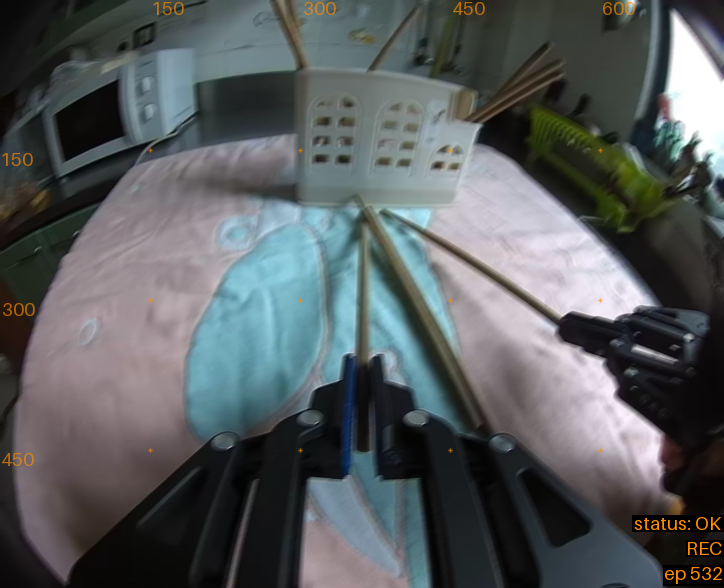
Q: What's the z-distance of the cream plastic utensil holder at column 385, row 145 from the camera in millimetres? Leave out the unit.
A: 241
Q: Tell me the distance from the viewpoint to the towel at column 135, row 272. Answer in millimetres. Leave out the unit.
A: 188
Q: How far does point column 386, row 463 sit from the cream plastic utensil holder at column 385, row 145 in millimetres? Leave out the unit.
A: 257
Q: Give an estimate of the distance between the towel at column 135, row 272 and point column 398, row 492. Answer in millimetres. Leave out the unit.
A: 265
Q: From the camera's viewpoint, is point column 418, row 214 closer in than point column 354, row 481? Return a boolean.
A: False
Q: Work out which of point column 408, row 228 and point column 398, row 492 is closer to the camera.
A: point column 398, row 492
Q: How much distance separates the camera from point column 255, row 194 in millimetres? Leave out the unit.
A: 288
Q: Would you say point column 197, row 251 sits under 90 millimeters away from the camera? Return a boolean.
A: False
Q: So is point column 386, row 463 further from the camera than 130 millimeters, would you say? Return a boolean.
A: False
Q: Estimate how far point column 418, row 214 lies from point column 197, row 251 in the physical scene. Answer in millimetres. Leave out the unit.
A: 229
